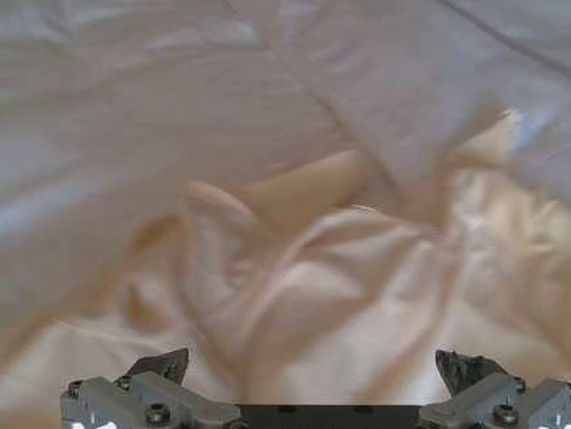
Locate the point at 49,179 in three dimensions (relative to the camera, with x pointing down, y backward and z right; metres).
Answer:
(-0.037, -0.570, -0.257)

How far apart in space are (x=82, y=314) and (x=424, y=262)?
0.875 feet

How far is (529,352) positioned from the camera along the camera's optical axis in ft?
1.101

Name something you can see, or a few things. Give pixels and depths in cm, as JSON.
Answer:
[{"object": "bed", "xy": [43, 132], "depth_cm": 64.0}, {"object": "clothes", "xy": [373, 278], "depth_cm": 36.7}]

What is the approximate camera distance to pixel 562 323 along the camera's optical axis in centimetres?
34.7

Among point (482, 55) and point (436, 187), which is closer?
point (436, 187)

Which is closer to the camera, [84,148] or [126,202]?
[126,202]

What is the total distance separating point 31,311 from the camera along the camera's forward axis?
1.432 feet

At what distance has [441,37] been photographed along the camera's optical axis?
0.602 meters

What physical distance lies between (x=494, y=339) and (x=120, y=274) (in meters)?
0.291

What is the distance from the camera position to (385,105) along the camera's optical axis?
1.803 ft

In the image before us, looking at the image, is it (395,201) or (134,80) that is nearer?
(395,201)

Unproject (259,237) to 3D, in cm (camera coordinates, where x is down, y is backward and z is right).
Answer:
(1.9, -42.1, -2.1)

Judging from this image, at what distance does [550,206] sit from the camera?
0.407 m

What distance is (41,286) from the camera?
0.456m

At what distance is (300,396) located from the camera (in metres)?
0.314

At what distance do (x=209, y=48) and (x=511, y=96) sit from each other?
43.8cm

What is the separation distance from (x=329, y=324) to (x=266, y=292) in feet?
0.182
